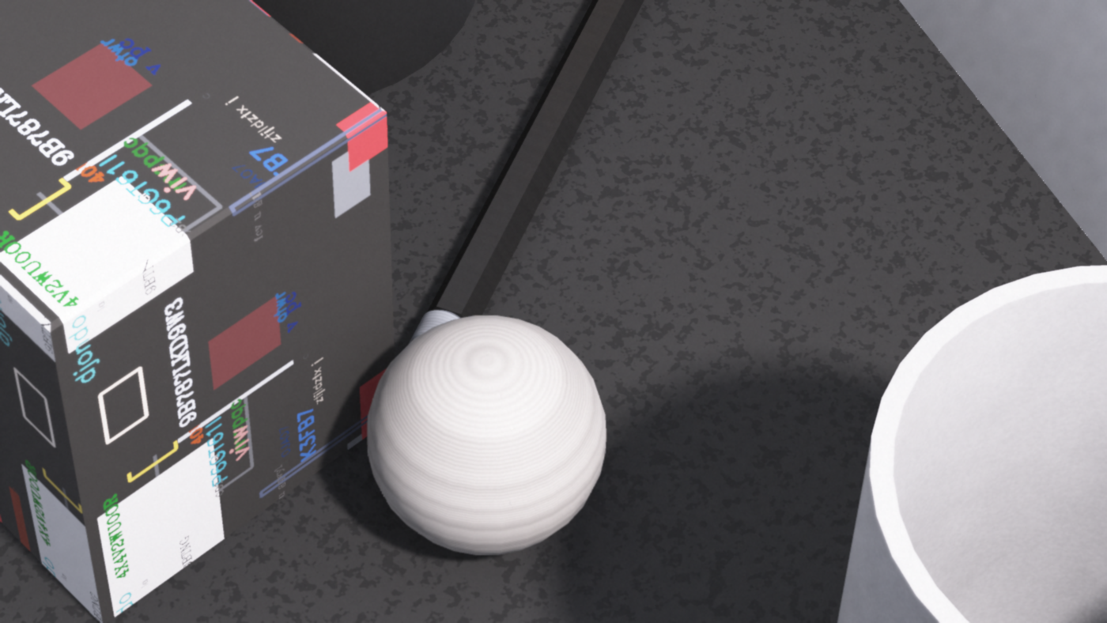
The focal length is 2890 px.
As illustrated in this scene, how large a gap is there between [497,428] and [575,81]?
10.7 cm

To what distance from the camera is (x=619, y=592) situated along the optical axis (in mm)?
485

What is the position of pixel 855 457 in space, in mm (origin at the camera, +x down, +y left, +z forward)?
(25, -53, 504)

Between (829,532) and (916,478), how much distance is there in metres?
0.078

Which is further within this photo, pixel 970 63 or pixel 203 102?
pixel 970 63

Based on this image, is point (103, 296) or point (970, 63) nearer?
point (103, 296)

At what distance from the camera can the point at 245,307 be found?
1.477 ft

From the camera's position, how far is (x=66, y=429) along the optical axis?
43.6 centimetres

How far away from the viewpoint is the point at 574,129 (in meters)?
0.544

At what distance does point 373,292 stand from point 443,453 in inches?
1.24

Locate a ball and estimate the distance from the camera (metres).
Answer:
[486,435], 0.460 metres

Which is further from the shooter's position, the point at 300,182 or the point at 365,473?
the point at 365,473

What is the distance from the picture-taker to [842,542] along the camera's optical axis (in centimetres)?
49.2

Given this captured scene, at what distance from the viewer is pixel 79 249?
42.6cm

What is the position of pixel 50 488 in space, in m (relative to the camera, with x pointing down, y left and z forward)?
(0.028, 0.080, 0.458)

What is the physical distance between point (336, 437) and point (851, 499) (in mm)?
89

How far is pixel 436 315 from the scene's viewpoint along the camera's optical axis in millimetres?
510

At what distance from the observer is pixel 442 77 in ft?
1.832
